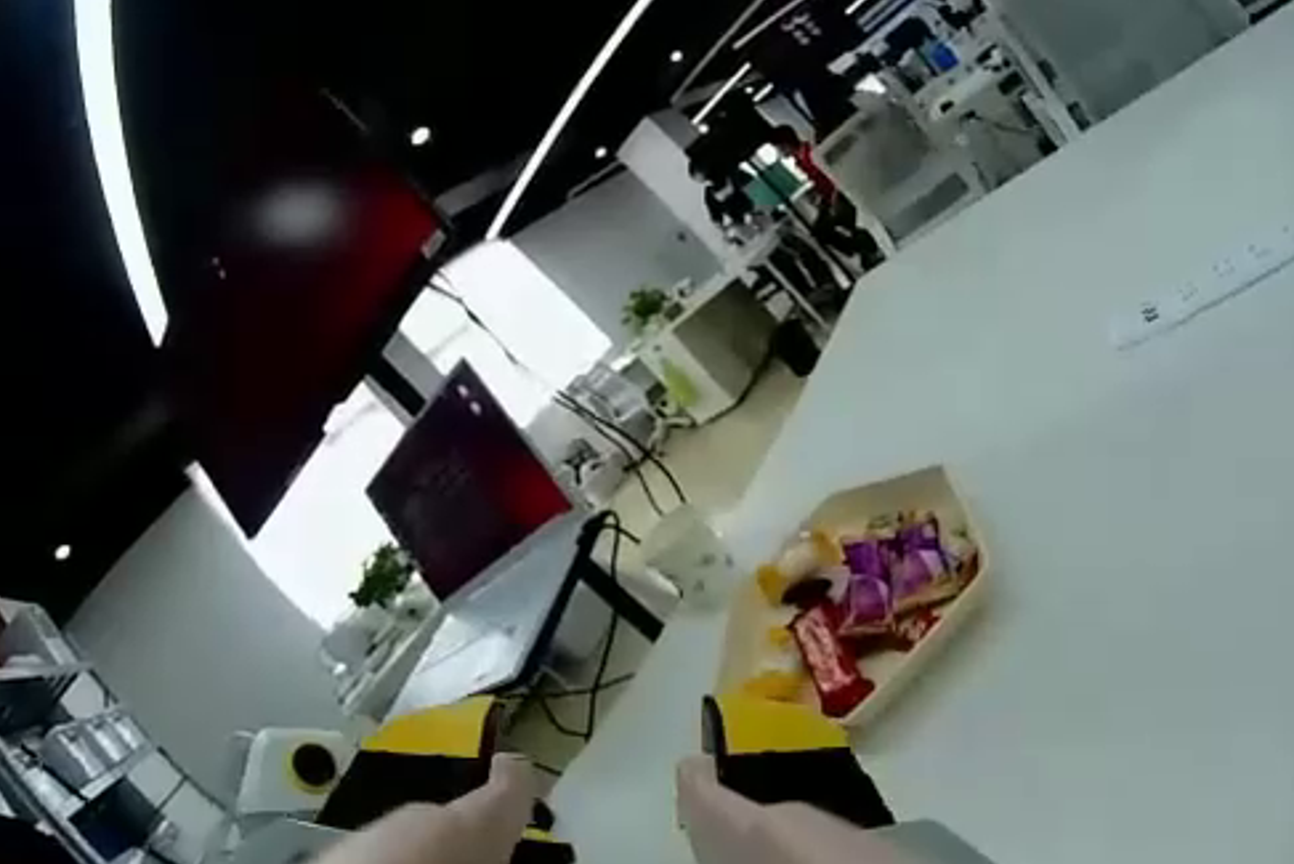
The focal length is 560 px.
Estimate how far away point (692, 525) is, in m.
0.500
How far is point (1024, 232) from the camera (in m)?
0.539
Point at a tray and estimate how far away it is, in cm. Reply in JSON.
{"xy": [923, 490], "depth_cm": 35.3}
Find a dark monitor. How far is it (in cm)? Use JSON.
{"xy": [463, 490], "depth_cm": 74.1}
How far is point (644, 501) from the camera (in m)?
3.843
